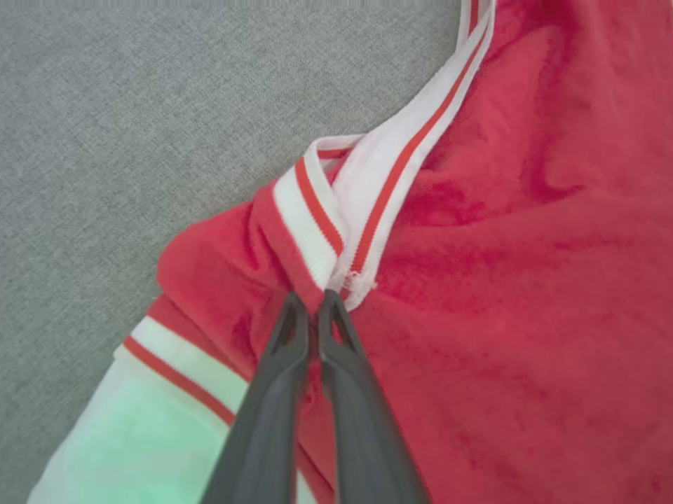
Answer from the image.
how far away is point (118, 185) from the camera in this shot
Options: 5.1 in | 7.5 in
5.1 in
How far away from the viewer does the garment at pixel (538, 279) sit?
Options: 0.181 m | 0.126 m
0.126 m
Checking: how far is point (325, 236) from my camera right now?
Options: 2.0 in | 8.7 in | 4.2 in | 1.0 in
4.2 in
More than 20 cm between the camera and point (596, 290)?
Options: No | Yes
No
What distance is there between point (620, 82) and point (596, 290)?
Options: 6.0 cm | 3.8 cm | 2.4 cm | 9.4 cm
9.4 cm
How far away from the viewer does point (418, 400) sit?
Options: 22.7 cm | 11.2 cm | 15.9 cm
11.2 cm
